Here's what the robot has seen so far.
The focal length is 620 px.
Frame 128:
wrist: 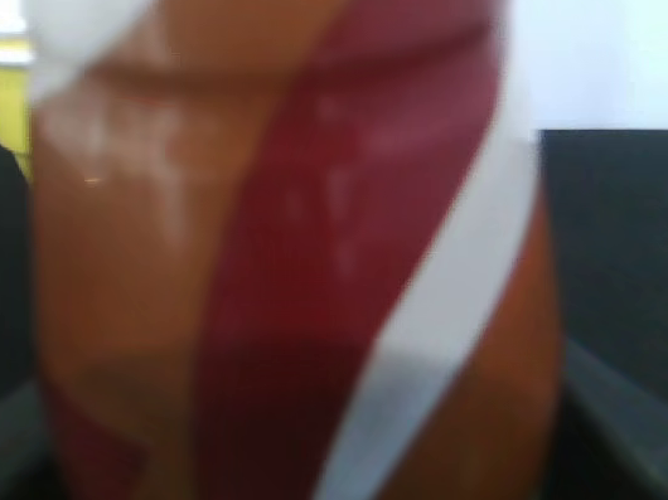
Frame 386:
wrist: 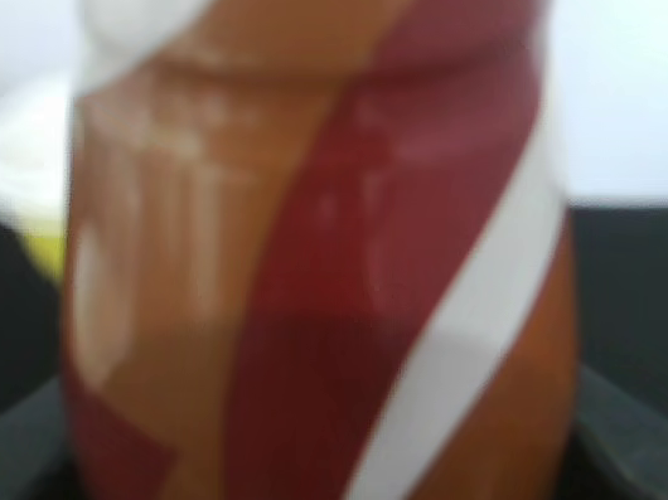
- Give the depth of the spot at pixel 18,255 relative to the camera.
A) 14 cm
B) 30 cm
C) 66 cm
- B)
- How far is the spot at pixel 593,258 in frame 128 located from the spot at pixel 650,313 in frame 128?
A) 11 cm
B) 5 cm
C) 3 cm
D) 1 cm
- C)
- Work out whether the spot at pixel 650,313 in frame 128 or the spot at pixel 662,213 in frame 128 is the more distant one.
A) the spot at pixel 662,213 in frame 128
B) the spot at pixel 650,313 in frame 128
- A)
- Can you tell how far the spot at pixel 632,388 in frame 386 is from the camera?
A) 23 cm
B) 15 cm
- A)
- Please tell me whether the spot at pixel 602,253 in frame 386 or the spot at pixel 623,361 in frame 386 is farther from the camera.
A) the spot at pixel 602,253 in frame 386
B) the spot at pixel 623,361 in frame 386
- A)
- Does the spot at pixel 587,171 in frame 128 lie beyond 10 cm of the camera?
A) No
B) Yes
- B)
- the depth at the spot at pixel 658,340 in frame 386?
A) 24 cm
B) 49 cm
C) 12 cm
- A)
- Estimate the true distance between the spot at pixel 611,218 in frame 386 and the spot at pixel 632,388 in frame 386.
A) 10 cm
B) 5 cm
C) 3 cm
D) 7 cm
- A)
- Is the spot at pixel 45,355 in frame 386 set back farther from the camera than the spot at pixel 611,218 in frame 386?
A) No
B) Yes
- A)
